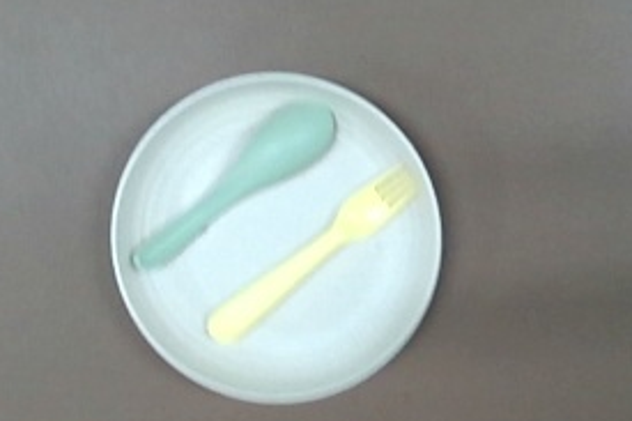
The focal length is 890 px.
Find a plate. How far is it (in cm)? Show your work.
Position in the image: (345, 323)
Endpoints: (111, 236), (440, 236)
Span in the image = 440 − 111 = 329 px
True span ≈ 20.0 cm
Distance = focal length × true span / span in the image = 890 × 20.0 / 329 = 54.1 cm
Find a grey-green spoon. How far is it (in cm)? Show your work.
Position in the image: (290, 143)
Endpoints: (132, 258), (330, 109)
Span in the image = √((330 − 132)² + (258 − 109)²) = 248 px
True span ≈ 15.1 cm
Distance = focal length × true span / span in the image = 890 × 15.1 / 248 = 54.2 cm
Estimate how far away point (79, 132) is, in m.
0.547
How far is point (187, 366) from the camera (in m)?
0.557
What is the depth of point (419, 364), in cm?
57.3
